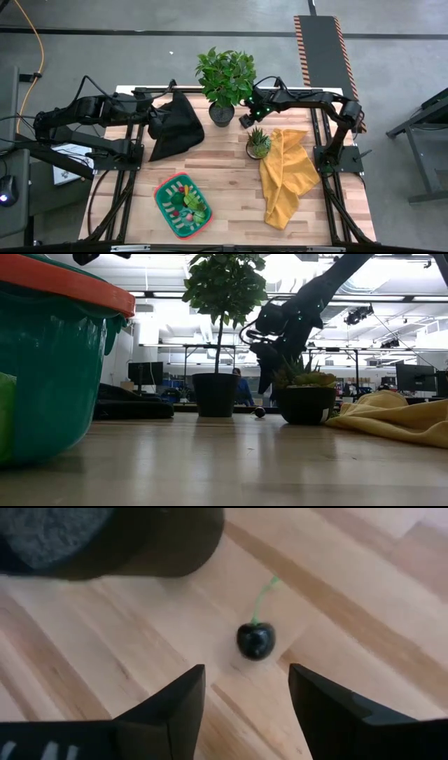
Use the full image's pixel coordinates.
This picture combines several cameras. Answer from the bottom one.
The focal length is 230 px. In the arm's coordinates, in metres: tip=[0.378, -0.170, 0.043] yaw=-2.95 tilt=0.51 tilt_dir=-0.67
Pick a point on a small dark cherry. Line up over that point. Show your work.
Small dark cherry: at (255, 640)
Going straight down, the gripper lands at: (268, 663)
Error right in the image: about -0.003 m
Error up in the image: about 0.016 m
Image right, in the arm's axes = (cos(yaw), sin(yaw)) = (cos(-2.95), sin(-2.95)) = (-0.982, -0.190)
Image up, in the arm's axes = (-sin(yaw), cos(yaw)) = (0.190, -0.982)
Move = error right * image right + error up * image up = -0.003 * (-0.982, -0.190) + 0.016 * (0.190, -0.982) = (0.006, -0.015) m
New position = tip + move = (0.378, -0.170) + (0.006, -0.015) = (0.384, -0.185) m
Length of the move = sqrt(0.006^2 + (-0.015)^2) = 0.016 m
Lined up already (within 0.02 m)? 0.016 < 0.02, so yes
